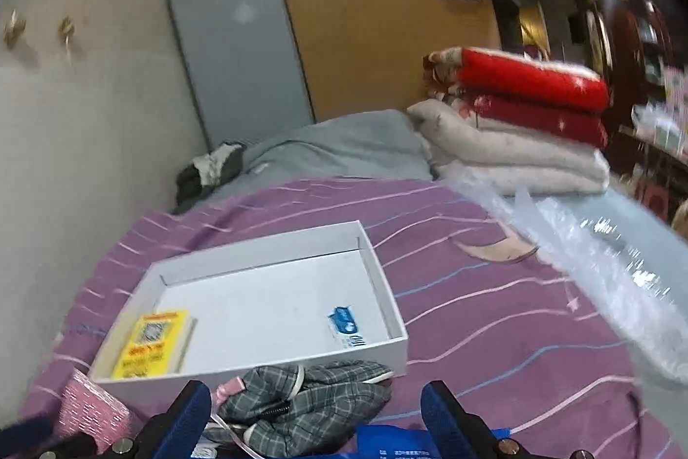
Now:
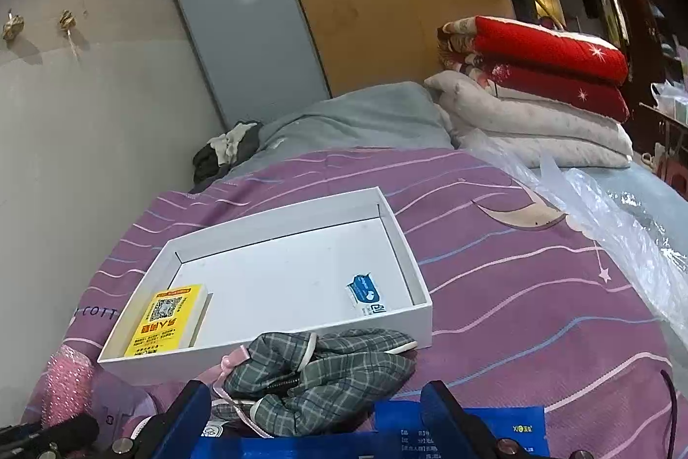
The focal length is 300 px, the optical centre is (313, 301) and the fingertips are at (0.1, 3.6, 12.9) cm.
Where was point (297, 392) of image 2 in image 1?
[288, 419]
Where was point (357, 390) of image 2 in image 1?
[341, 416]
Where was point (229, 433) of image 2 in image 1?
[223, 455]
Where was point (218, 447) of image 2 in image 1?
out of view
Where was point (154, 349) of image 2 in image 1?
[143, 372]
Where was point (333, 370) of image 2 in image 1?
[319, 399]
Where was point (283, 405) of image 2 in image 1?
[275, 431]
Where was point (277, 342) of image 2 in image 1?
[270, 375]
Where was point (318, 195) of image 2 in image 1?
[301, 226]
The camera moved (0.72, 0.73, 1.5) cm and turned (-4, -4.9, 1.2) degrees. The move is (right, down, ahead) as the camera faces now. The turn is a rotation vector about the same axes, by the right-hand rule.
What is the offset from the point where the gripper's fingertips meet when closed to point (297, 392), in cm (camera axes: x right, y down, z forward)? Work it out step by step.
In image 1: (288, 419)
Lens distortion: small
Without the rotation = (288, 419) rotated by (4, 4.9, -1.2) degrees = (316, 395)
Parallax in x = 316 - 297 = 19 px
Pixels from centre = 316 - 313 = 3 px
Depth = (focal length · move right - pixels from centre · move ahead) / parallax = (300 · 0.72 - 3 · 1.5) / 19 = (216 - 4.5) / 19 = 211.5 / 19 = 11.1 cm
Right of the camera = (x - centre x) · depth / focal length = (297 - 313) · 11.1 / 300 = -0.6 cm
Down from the camera = (y - centre y) · depth / focal length = (392 - 301) · 11.1 / 300 = 3.4 cm
From the fingertips = (right, down, depth) - fingertips = (-0.6, 3.4, 11.1) - (0.1, 3.6, 12.9) = (-0.7, -0.2, -1.8) cm
Would closing now pinch that exact spot? yes
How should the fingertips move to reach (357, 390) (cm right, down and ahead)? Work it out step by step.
In image 1: (341, 416)
Lens distortion: small
Without the rotation = (341, 416) rotated by (4, 4.9, -1.2) degrees = (368, 393)
Parallax in x = 368 - 357 = 11 px
Pixels from centre = 368 - 313 = 55 px
Depth = (focal length · move right - pixels from centre · move ahead) / parallax = (300 · 0.72 - 55 · 1.5) / 11 = (216 - 82.5) / 11 = 133.5 / 11 = 12.1 cm
Right of the camera = (x - centre x) · depth / focal length = (357 - 313) · 12.1 / 300 = 1.8 cm
Down from the camera = (y - centre y) · depth / focal length = (390 - 301) · 12.1 / 300 = 3.6 cm
From the fingertips = (right, down, depth) - fingertips = (1.8, 3.6, 12.1) - (0.1, 3.6, 12.9) = (1.7, 0.0, -0.8) cm
Would closing now pinch that exact spot? yes
